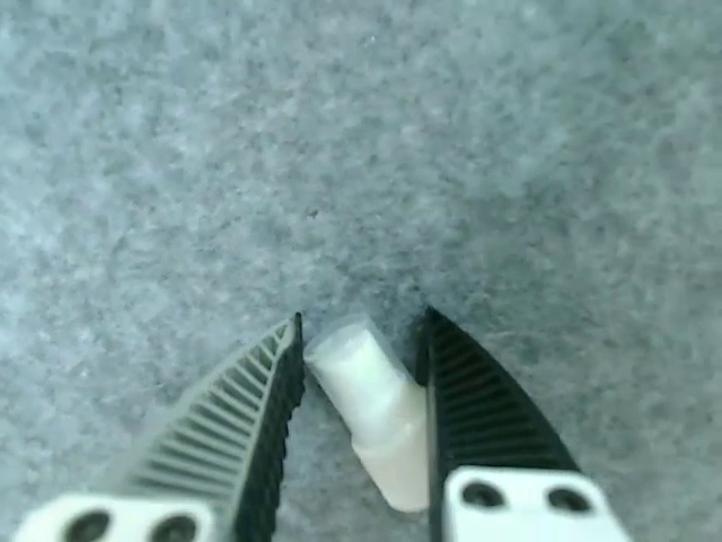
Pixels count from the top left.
Report the depth value at the point at x=80, y=96. I need it in meters. Leave out the unit.
0.112
How far is the point at x=436, y=230 from me, looking through this camera? I need it in meters. Leave out the unit.
0.124
What is the depth value of the point at x=279, y=143? I need it in meters. Leave out the unit.
0.117
